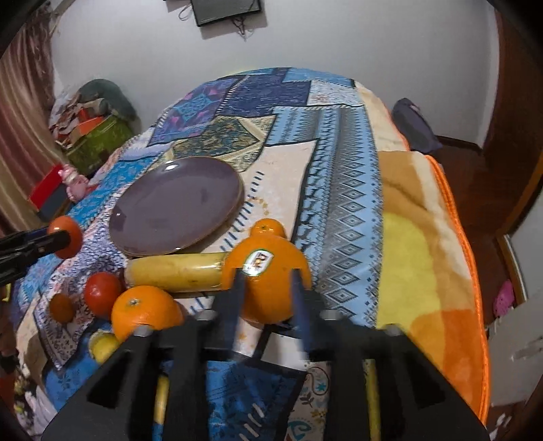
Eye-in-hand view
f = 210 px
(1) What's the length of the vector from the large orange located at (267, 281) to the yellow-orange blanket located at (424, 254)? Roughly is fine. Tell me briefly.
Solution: Approximately 15 cm.
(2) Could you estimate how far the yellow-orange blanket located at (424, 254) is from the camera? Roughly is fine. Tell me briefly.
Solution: Approximately 15 cm.
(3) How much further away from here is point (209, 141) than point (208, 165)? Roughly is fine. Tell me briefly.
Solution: Depth difference is 7 cm.
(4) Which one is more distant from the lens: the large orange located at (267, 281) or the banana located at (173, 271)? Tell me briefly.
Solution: The banana is further.
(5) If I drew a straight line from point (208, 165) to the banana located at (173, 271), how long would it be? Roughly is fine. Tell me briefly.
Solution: Approximately 19 cm.
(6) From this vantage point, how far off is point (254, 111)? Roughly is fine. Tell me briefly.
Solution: It's about 42 cm away.
